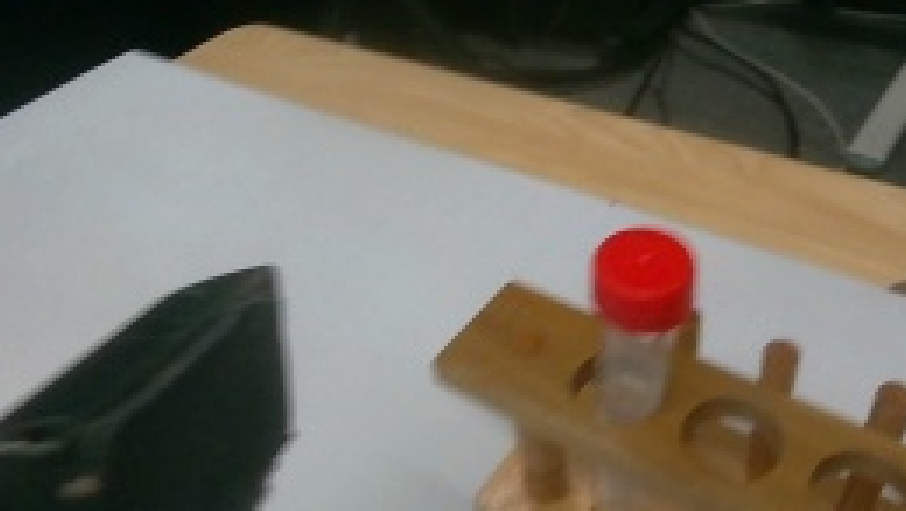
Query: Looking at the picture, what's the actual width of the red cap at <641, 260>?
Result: 18mm.
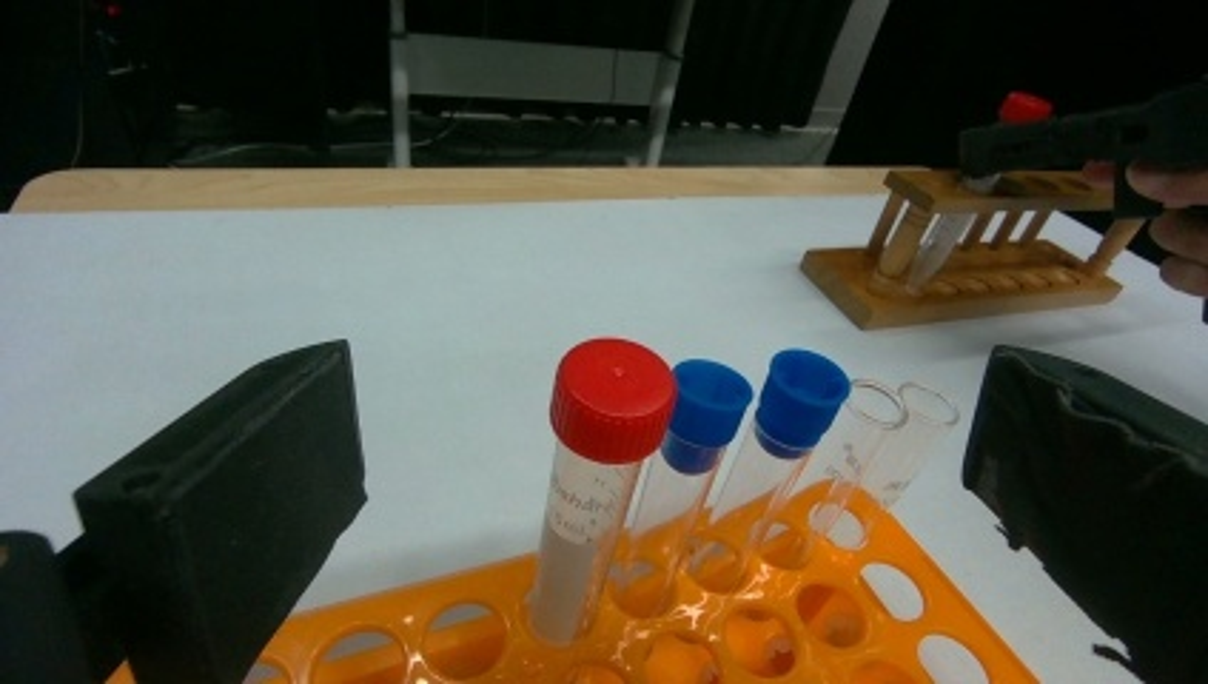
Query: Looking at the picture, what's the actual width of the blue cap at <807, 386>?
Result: 14mm.
